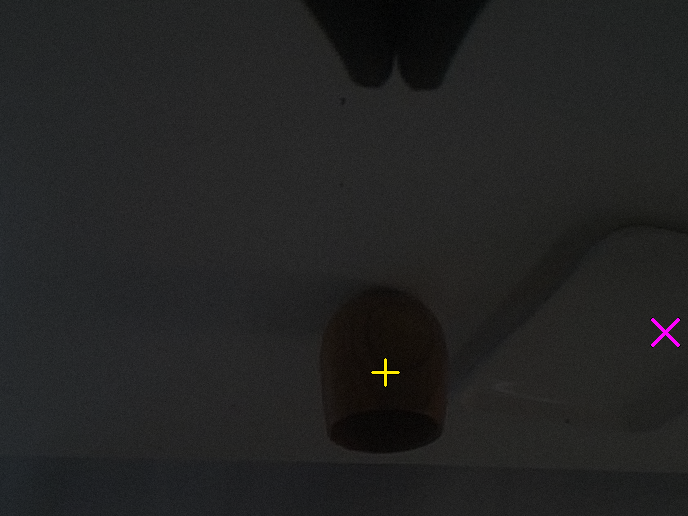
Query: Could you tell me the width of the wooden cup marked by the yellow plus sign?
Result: 71mm
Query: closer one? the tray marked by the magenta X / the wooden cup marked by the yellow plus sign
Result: the wooden cup
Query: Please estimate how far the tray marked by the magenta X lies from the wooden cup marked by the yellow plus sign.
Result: 210mm
